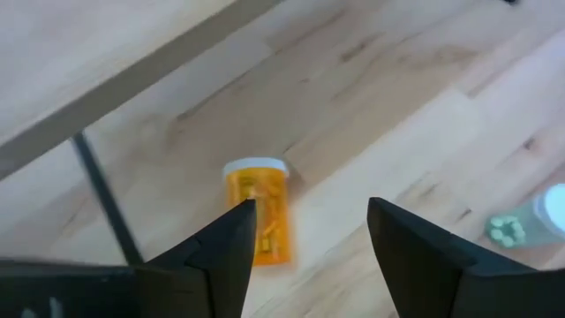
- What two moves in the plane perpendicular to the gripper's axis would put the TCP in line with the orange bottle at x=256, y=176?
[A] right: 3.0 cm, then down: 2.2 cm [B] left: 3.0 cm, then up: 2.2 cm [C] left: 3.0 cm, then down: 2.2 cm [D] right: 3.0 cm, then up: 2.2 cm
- C
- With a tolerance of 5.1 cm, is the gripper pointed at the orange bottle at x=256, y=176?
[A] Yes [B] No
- A
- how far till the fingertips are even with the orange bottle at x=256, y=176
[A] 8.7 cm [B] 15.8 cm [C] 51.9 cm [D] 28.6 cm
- A
